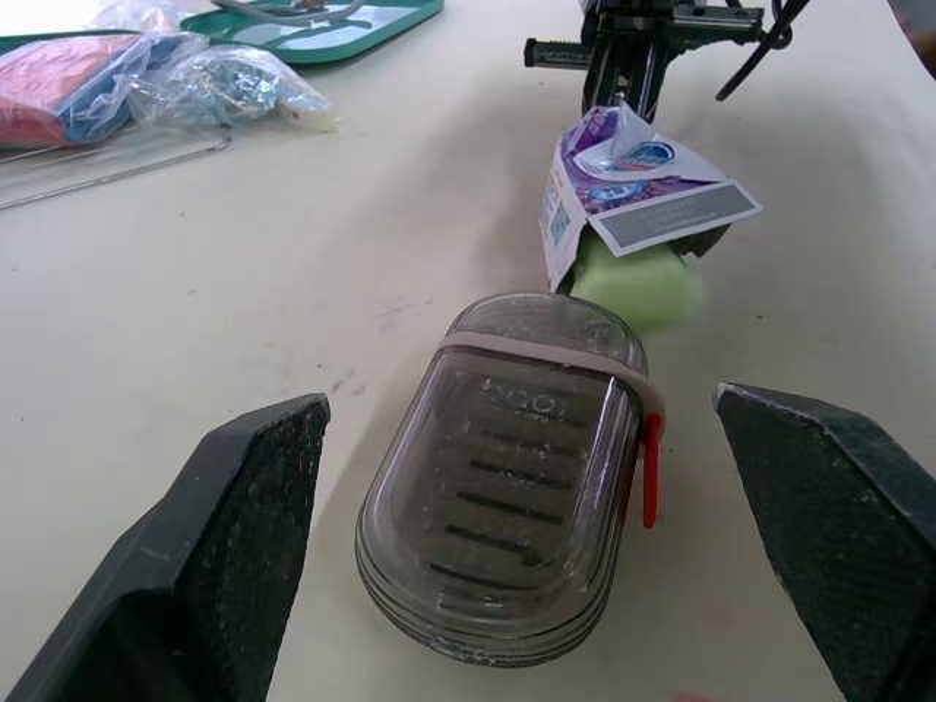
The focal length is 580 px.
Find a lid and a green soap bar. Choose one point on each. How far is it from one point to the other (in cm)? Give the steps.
Lid: at (492, 518), depth ~ 13.6 cm
Green soap bar: at (648, 285), depth ~ 20.6 cm
Gap in the image plane ~ 8.6 cm
Depth gap = 20.6 - 13.6 = 7.0 cm
Total distance = sqrt(gap in the image plane**2 + depth gap**2) = sqrt(8.6**2 + 7.0**2) = 11.1 cm
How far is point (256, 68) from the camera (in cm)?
36.9
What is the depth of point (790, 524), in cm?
8.0
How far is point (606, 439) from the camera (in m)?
0.149
